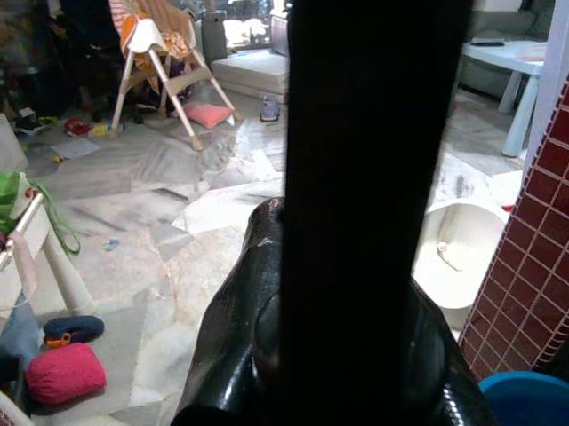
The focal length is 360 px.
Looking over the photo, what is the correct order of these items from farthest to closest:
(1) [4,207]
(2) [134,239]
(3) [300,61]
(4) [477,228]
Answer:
1. (2) [134,239]
2. (4) [477,228]
3. (1) [4,207]
4. (3) [300,61]

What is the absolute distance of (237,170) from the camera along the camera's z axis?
5.476 ft

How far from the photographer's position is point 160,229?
1.33m

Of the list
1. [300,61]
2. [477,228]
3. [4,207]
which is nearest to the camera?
[300,61]

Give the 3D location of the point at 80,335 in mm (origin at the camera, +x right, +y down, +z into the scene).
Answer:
(-539, 319, 935)

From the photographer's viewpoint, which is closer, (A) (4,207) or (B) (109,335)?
(A) (4,207)

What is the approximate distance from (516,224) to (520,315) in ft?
0.55

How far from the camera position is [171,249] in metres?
1.24

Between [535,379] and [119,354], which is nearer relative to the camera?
[535,379]

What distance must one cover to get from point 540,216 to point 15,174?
1016mm

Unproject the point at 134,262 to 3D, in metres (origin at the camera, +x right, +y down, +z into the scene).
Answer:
(-0.504, 0.164, 1.190)

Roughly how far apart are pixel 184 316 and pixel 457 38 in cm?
106.2

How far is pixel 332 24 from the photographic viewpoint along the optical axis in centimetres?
4.7

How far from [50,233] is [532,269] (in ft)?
3.40

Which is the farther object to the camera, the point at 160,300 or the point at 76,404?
the point at 160,300

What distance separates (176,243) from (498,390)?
1010 mm

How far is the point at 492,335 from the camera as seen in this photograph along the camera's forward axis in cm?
72.0

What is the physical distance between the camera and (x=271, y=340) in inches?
2.47

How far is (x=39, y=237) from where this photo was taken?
32.66 inches

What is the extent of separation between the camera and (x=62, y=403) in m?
0.83

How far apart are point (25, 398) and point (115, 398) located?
18.6cm

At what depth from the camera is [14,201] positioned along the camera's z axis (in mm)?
764

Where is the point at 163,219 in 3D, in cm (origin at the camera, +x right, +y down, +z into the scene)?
(-47.5, 2.6, 137.9)
